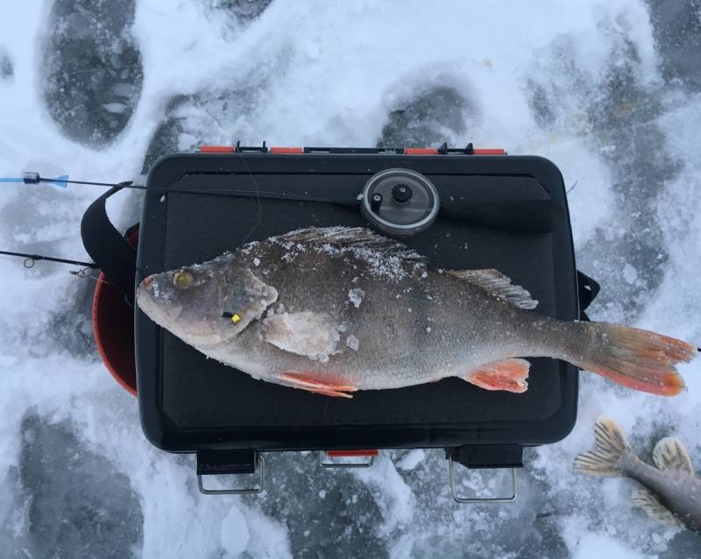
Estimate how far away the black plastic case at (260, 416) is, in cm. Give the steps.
Edge pixels: (134, 310), (578, 310)
Actual size ≈ 39.6 cm
Size in the image = 578 - 134 = 444 px
Focal length ≈ 550 px
Depth = focal length · actual size / size in the image = 550 · 39.6 / 444 = 49.1 cm
